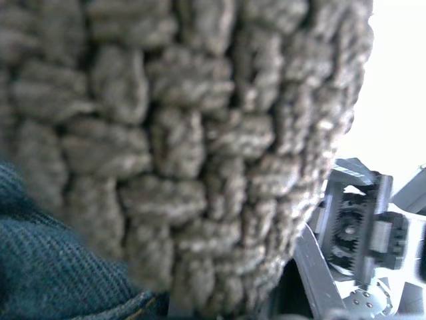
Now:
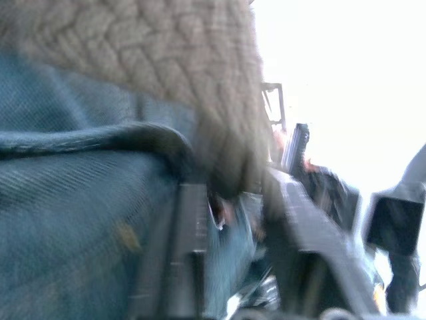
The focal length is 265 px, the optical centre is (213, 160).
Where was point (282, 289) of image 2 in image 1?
on the gripper
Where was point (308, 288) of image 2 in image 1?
on the gripper
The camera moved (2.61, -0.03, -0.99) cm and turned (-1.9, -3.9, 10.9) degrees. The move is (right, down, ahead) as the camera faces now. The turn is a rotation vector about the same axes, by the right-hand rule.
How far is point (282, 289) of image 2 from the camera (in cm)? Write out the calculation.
Same point in image 1: it moves with the camera, so can't triangulate
Depth ≈ 6.9 cm
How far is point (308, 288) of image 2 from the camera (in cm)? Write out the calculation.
Same point in image 1: it moves with the camera, so can't triangulate
Depth ≈ 6.5 cm
